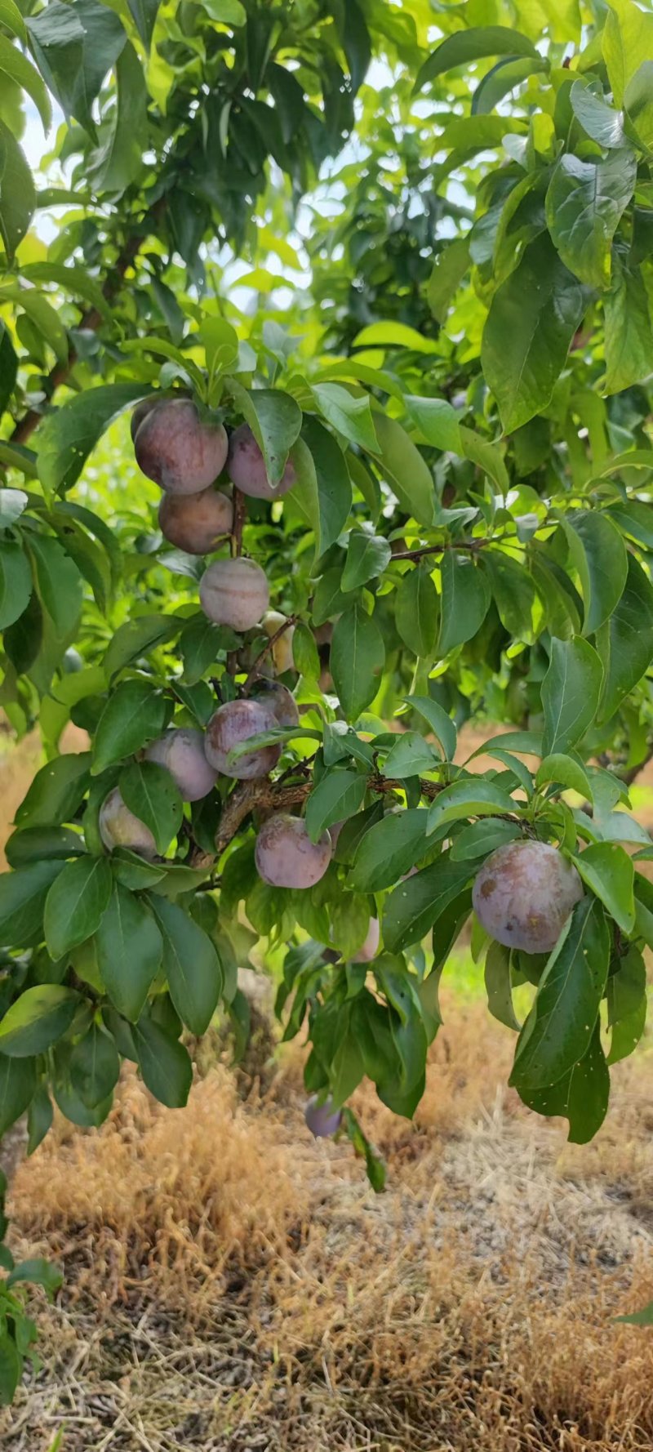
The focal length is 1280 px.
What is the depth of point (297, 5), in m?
0.81
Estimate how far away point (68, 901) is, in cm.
60.8
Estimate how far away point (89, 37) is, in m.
0.51
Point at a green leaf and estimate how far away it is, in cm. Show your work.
Pixel: (530, 333)
Endpoints: (508, 431), (548, 238)
Size in pixels = √((548 − 508)² + (431 − 238)²) = 197 px
Physical size ≈ 8.1 cm
Distance = focal length × physical size ÷ size in pixels = 1280 × 8.1 ÷ 197 = 52.6 cm
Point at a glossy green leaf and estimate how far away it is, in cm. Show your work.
Pixel: (76, 903)
Endpoints: (51, 955), (99, 857)
Size in pixels = √((99 − 51)² + (955 − 857)²) = 109 px
Physical size ≈ 5.2 cm
Distance = focal length × physical size ÷ size in pixels = 1280 × 5.2 ÷ 109 = 61.1 cm
